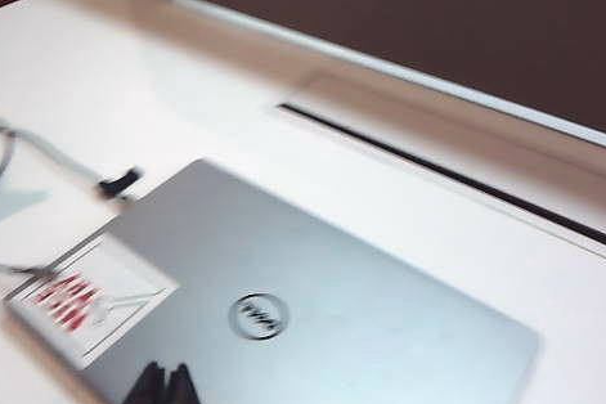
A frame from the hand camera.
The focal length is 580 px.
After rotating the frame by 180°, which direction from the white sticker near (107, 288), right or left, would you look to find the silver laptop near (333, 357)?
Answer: Left
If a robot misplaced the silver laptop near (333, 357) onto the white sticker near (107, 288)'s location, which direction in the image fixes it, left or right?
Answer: Right
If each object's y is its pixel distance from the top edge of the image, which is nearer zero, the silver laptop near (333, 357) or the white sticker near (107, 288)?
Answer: The white sticker
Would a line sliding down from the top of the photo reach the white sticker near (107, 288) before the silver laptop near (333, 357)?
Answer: Yes
